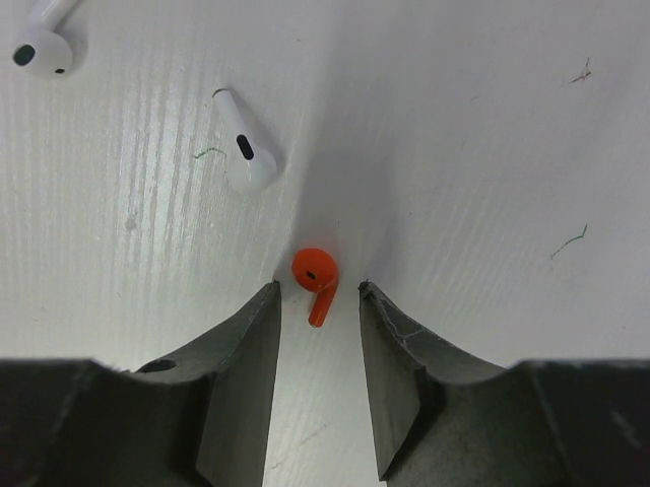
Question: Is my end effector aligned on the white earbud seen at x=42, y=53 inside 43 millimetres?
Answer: no

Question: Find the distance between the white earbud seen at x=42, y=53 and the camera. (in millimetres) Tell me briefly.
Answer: Depth: 107 millimetres.

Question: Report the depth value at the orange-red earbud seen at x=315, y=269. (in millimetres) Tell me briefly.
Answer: 146 millimetres, roughly.

